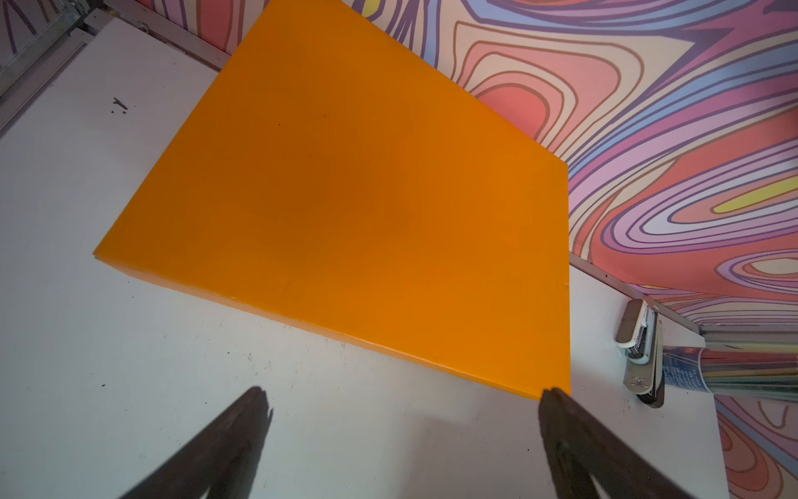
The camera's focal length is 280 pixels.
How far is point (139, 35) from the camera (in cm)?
27.6
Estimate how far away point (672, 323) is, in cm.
57.7
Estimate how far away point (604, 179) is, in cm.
35.9
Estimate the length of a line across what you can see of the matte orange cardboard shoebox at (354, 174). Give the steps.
Actual size: about 34.4 cm
Opposite edges: (184, 122), (568, 240)
Size in pixels = sqrt((568 - 184)^2 + (240 - 122)^2) = 402 px
